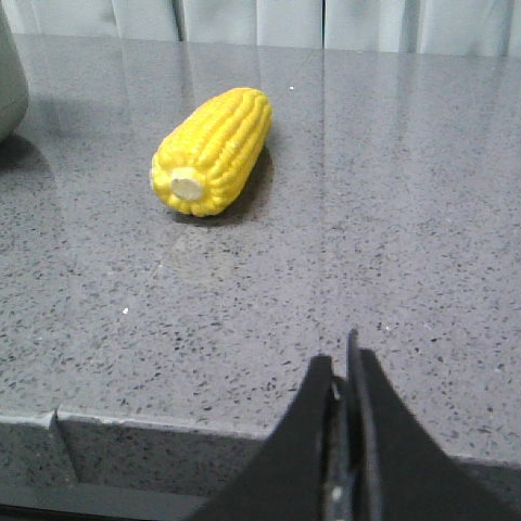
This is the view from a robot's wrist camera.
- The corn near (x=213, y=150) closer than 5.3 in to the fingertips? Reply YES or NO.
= NO
